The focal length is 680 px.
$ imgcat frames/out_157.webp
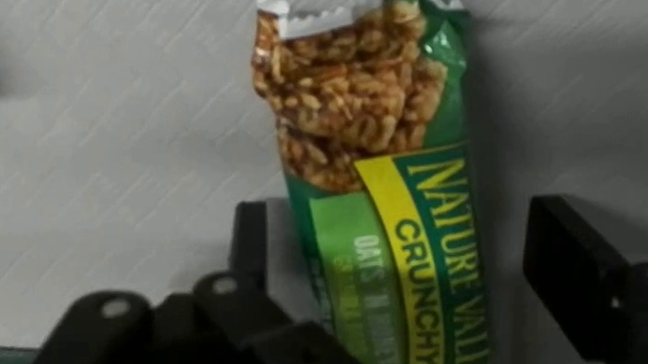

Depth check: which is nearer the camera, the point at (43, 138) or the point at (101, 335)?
point at (101, 335)
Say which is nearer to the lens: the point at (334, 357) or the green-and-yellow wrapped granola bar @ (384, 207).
point at (334, 357)
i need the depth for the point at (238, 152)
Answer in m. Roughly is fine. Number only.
0.17
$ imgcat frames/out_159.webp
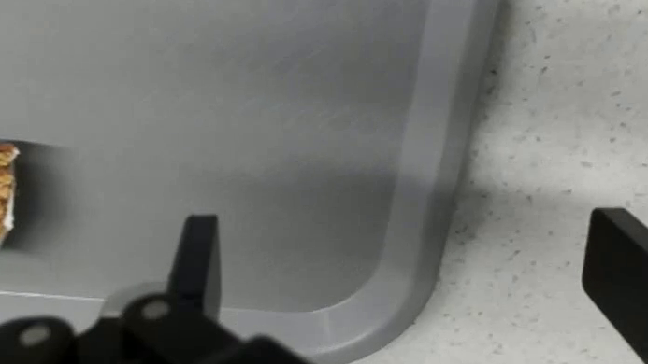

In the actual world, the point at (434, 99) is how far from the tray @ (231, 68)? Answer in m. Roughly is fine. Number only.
0.08
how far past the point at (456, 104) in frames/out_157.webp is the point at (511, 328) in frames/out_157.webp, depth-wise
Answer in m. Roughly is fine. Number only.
0.04
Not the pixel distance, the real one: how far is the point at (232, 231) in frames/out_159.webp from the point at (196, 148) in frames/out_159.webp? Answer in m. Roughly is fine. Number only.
0.04
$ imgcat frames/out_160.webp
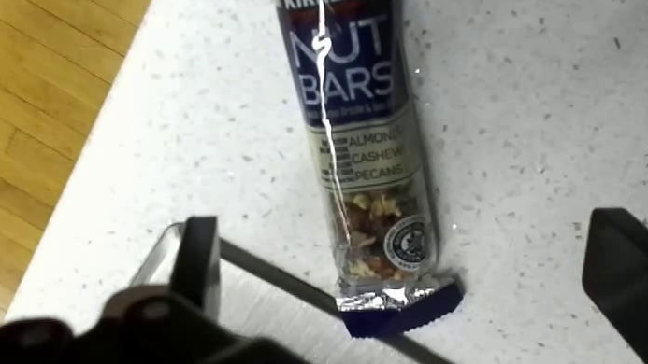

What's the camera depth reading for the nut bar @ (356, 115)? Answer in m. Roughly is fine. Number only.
0.22
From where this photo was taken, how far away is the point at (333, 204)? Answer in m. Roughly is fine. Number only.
0.24
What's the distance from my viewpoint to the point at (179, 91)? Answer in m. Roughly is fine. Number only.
0.24
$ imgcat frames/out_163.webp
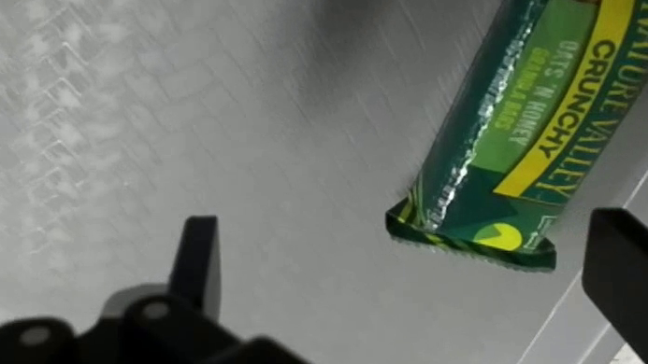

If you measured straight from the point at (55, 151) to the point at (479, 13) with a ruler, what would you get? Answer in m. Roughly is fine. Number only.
0.14
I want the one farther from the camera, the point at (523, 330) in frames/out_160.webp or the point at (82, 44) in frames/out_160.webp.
point at (82, 44) in frames/out_160.webp
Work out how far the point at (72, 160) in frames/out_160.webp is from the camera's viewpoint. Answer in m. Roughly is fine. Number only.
1.29
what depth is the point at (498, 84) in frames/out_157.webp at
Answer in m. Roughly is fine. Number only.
0.16
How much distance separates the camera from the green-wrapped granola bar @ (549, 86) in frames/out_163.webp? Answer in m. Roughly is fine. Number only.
0.18
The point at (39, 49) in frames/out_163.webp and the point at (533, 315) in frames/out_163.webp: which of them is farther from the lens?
point at (533, 315) in frames/out_163.webp
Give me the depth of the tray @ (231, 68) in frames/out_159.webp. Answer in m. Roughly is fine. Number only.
0.25
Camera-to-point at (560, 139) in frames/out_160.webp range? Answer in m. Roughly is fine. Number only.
0.23
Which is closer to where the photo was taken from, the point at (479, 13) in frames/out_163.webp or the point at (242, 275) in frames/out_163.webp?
point at (479, 13) in frames/out_163.webp
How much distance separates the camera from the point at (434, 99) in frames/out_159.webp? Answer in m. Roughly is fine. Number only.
0.25
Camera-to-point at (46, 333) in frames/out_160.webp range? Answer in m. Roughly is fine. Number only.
0.10
